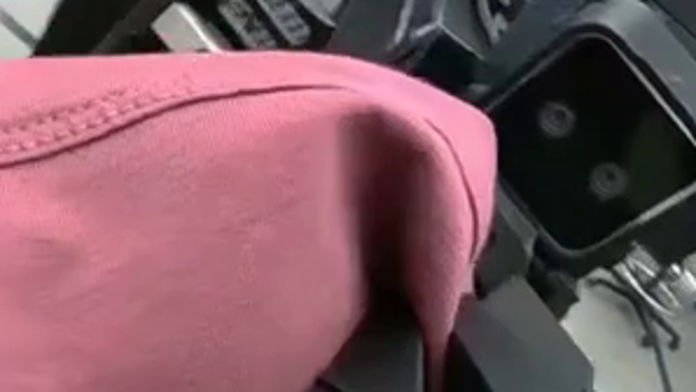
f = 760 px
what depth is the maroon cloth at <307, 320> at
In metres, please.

0.082 metres, roughly.

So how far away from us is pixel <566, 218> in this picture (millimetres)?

Its depth is about 183 millimetres.

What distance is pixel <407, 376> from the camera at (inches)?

Pixel <407, 376> sits about 3.1 inches away.

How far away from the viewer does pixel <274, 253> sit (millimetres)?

I'd estimate 81 millimetres.

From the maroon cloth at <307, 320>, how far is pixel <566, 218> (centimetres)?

Straight line: 11.7 centimetres.

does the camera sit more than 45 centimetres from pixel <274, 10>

No

